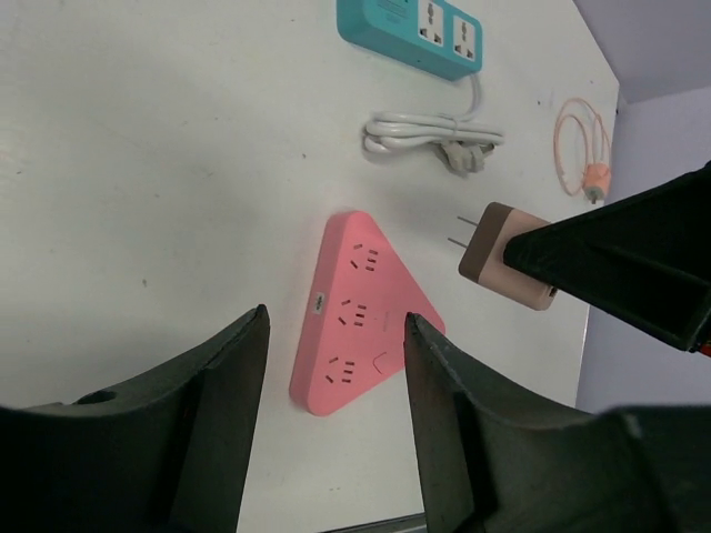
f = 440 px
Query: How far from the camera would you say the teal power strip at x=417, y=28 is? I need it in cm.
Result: 35.2 cm
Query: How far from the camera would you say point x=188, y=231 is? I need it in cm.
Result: 26.6 cm
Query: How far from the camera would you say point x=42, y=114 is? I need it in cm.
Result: 21.4 cm
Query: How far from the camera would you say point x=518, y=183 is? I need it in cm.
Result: 53.7 cm
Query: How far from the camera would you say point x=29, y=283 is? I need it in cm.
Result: 21.4 cm
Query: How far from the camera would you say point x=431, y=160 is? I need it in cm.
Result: 42.0 cm
